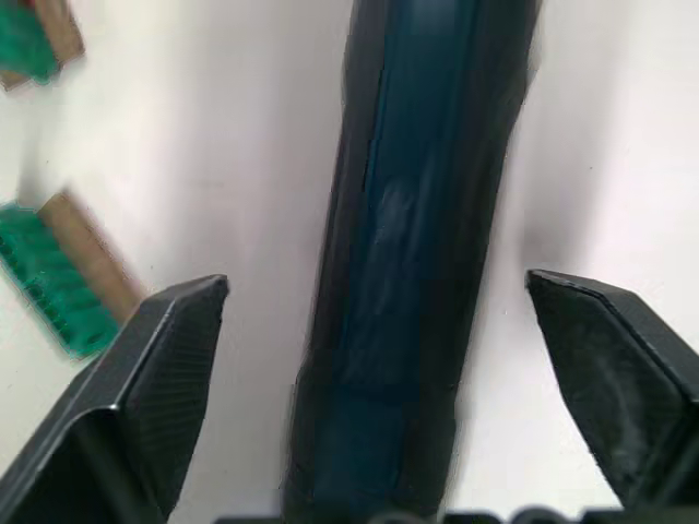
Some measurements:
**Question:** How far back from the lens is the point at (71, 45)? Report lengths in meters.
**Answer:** About 0.115 m.

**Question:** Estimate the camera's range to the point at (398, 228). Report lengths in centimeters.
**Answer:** About 8.2 cm.

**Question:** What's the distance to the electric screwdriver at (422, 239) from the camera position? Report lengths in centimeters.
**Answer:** About 8.2 cm.

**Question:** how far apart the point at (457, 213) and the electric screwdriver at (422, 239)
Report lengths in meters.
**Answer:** About 0.009 m.

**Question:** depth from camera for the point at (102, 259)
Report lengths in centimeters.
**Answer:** About 12.0 cm.

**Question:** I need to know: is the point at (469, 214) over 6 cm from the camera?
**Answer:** Yep.

